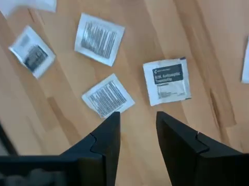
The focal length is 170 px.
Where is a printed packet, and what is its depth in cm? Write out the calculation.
Pixel: (167, 81)
Endpoints: (163, 59), (171, 101)
Size in pixels = √((171 − 163)² + (101 − 59)²) = 43 px
True size ≈ 5.5 cm
Depth = focal length × true size ÷ size in pixels = 170 × 5.5 ÷ 43 = 21.7 cm
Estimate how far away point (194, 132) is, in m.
0.077
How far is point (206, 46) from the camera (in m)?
0.200
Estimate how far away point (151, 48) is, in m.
0.209
